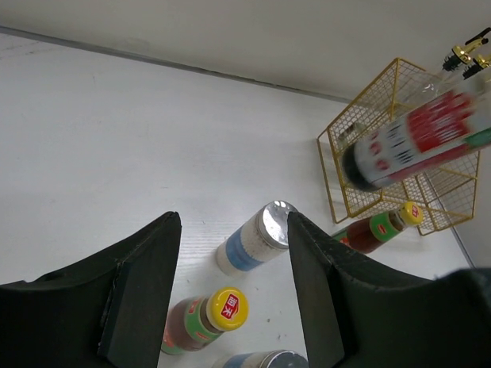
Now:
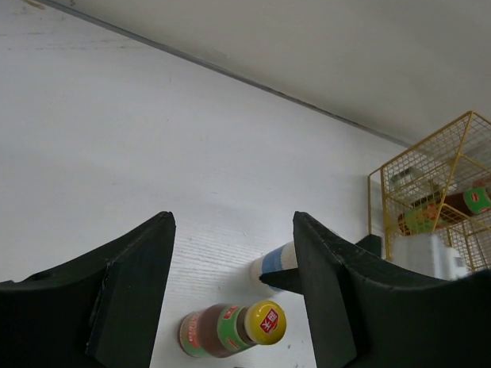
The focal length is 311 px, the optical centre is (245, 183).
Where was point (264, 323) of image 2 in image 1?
[225, 310]
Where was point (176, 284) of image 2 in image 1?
hidden
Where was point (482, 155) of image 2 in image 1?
[415, 99]
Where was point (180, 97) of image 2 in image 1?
[108, 95]
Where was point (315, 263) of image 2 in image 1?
on the gripper
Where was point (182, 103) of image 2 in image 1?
[111, 102]
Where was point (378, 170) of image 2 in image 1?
[325, 132]
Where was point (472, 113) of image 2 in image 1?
[399, 60]
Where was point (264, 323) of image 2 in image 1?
[225, 309]
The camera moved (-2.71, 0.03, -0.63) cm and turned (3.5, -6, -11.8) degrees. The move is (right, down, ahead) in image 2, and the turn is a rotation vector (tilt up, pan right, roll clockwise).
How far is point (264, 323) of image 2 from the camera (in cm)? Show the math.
Same point in image 1: (225, 310)
Lens distortion: small
Without the rotation = (225, 310) rotated by (-3.5, 6, 11.8) degrees = (229, 328)
Shift in x = 229 - 264 = -35 px
Pixels from centre = 229 - 245 = -16 px
Depth = (focal length · move right - pixels from centre · move ahead) / shift = (311 · (-2.71) - (-16) · (-0.63)) / (-35) = (-842.81 - 10.08) / (-35) = -852.89 / (-35) = 24.4 cm
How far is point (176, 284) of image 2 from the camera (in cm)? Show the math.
Same point in image 1: hidden, so can't triangulate
Estimated depth ≈ 40.7 cm
